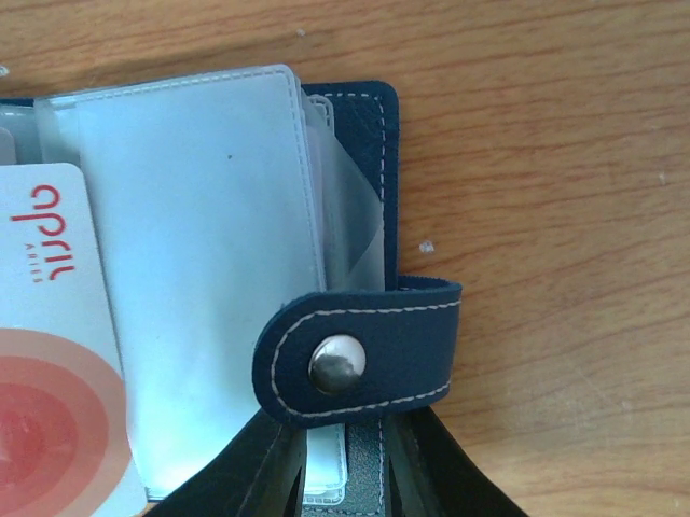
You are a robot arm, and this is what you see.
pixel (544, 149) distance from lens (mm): 87
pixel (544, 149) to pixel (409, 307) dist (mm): 46
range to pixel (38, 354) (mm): 92
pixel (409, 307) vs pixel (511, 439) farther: pixel (511, 439)
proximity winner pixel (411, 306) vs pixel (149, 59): pixel (411, 306)
